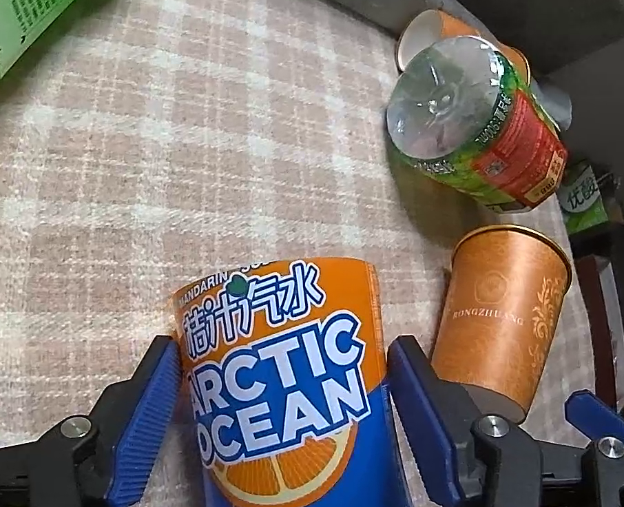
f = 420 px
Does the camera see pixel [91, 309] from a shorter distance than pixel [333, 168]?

Yes

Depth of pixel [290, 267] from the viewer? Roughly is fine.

0.10 m

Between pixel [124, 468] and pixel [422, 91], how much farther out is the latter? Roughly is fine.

0.15 m

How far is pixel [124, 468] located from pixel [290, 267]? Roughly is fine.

0.06 m

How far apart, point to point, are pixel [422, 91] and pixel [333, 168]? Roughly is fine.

0.07 m

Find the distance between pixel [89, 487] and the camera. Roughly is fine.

0.06 m

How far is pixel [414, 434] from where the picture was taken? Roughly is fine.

0.09 m

